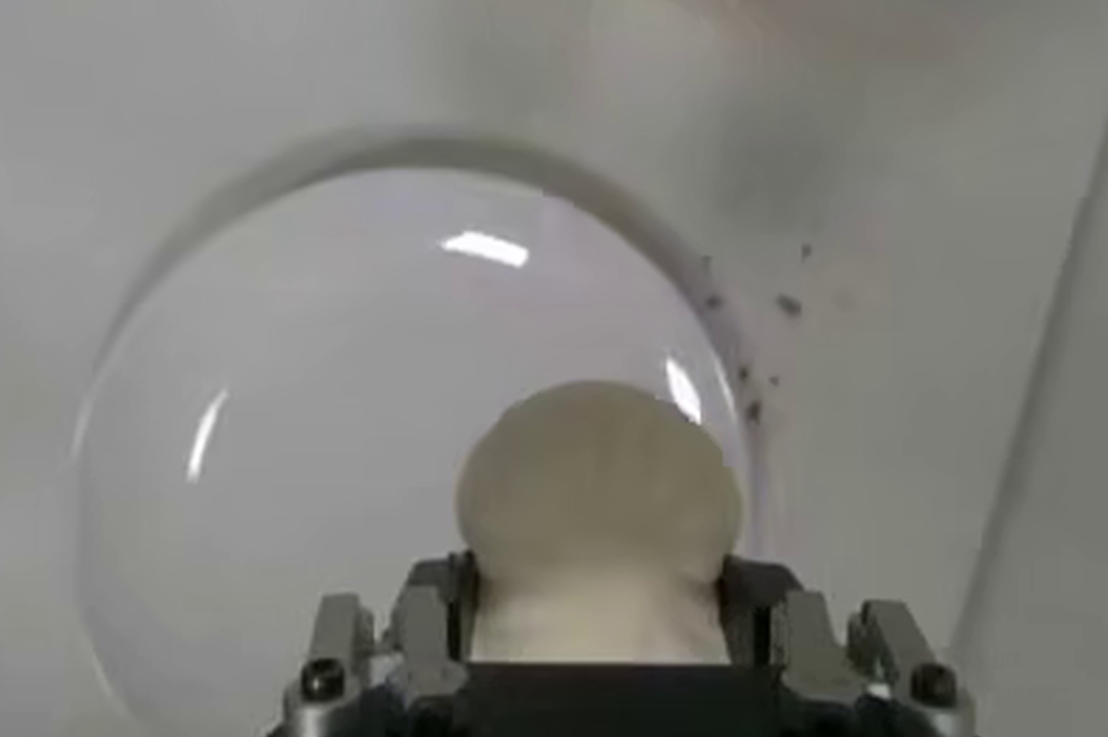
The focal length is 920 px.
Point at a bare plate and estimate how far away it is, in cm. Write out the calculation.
Location: (262, 513)
Edge pixels: (92, 644), (628, 237)
Size in the image = √((628 - 92)² + (644 - 237)²) = 673 px
Actual size ≈ 29.3 cm
Distance from the camera = focal length × actual size / size in the image = 920 × 29.3 / 673 = 40.1 cm
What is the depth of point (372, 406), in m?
0.42
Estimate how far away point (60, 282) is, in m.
0.40
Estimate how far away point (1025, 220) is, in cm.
47.9
